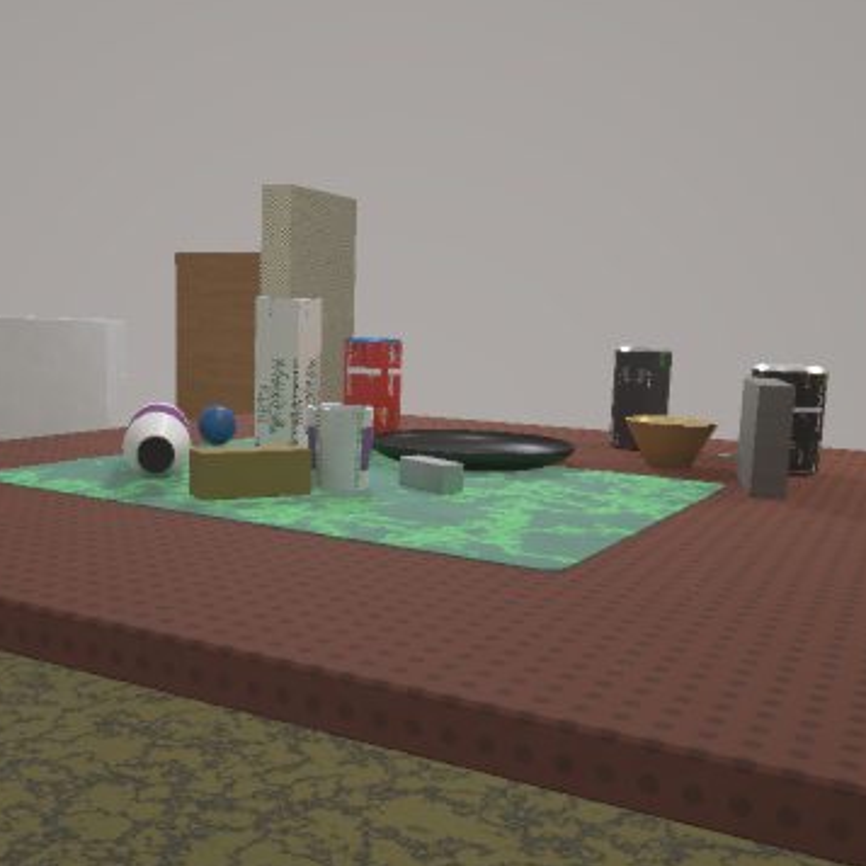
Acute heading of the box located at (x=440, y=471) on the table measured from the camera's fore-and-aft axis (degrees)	40
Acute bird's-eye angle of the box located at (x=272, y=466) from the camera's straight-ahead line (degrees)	59
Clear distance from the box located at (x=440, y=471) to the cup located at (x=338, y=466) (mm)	29
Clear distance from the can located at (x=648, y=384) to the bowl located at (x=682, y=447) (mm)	78
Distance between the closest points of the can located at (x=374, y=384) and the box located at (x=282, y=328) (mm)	27
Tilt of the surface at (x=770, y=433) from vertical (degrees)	1
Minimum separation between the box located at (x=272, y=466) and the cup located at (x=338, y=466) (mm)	13
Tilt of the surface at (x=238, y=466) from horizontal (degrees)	90
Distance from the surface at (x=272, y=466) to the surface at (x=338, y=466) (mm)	63
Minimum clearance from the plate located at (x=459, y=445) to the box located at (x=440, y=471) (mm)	62
